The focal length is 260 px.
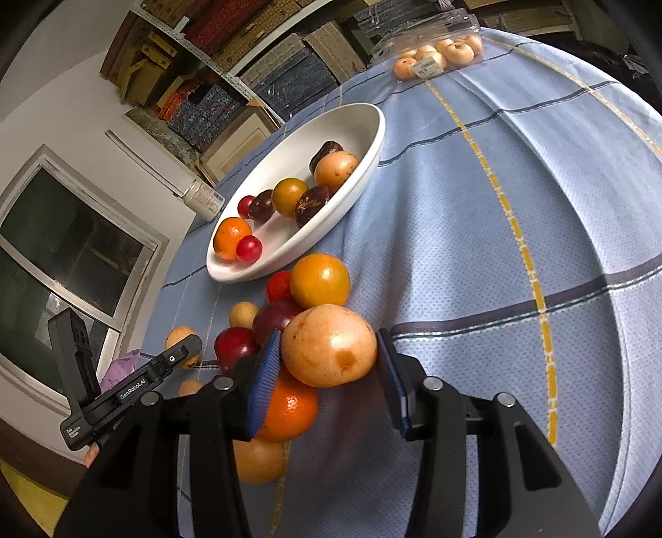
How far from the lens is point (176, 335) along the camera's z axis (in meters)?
0.218

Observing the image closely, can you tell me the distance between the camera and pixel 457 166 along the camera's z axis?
156mm

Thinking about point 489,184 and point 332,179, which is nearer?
point 489,184

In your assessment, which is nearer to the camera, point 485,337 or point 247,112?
point 485,337

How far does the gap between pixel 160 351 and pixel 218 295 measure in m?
0.199

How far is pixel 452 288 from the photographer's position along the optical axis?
12.1cm

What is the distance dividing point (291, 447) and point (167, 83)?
194.6cm

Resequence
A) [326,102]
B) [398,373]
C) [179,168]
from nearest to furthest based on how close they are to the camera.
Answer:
[398,373]
[326,102]
[179,168]

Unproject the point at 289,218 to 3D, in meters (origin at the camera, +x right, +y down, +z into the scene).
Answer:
(-0.038, -0.055, 0.254)

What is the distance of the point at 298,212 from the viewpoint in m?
0.197

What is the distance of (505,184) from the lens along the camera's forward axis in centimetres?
12.4

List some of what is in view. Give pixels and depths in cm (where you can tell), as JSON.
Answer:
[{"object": "box", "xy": [430, 46]}, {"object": "yellow fruit", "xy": [329, 346], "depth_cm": 10.4}]

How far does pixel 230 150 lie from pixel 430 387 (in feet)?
5.107

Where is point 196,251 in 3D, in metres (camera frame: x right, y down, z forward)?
(-0.263, -0.042, 0.465)

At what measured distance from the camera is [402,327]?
0.119 meters

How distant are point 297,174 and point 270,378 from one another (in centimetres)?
27.2

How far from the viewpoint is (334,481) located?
102mm

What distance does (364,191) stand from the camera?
205 millimetres
